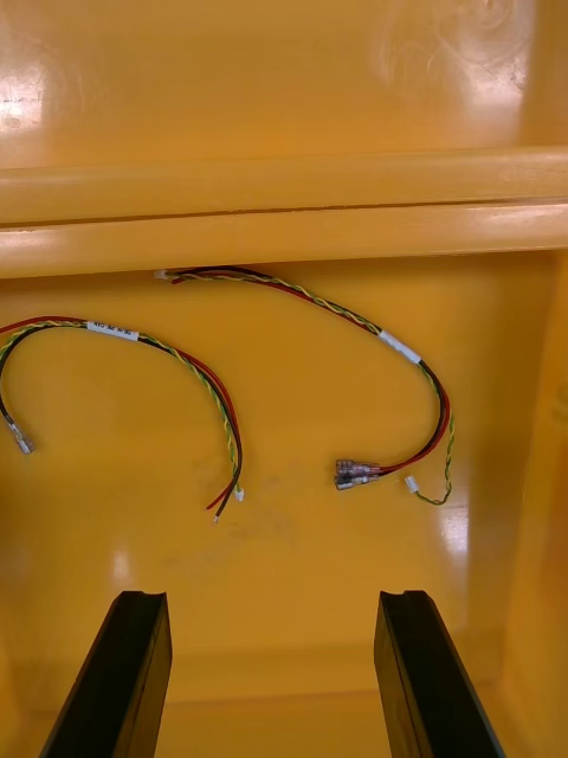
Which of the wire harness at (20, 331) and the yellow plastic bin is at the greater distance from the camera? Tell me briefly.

The wire harness is deeper.

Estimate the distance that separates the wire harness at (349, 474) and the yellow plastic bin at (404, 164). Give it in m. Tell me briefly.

They're about 0.151 meters apart.

